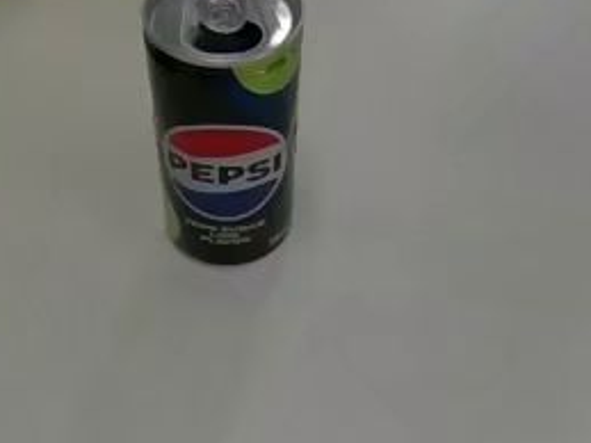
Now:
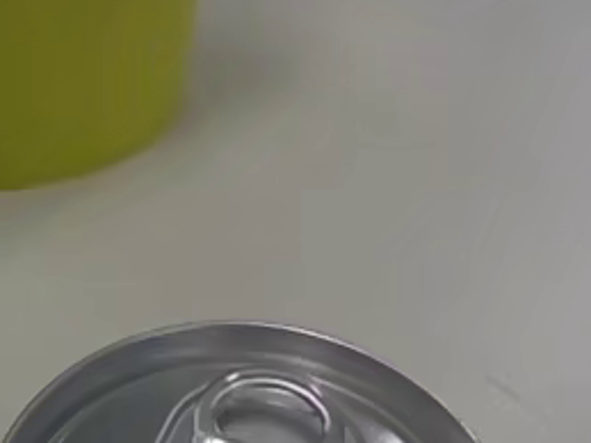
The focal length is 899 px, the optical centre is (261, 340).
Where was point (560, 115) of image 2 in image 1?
out of view
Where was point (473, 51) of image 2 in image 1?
out of view
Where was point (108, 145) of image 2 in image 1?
out of view
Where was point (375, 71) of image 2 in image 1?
out of view
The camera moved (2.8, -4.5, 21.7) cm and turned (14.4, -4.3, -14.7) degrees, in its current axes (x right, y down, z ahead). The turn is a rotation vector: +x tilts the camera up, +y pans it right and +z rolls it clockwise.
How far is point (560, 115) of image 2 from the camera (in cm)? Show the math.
Same point in image 1: out of view, so can't triangulate
Depth: about 37.6 cm
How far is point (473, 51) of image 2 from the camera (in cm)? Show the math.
Same point in image 1: out of view, so can't triangulate
Depth: about 41.1 cm
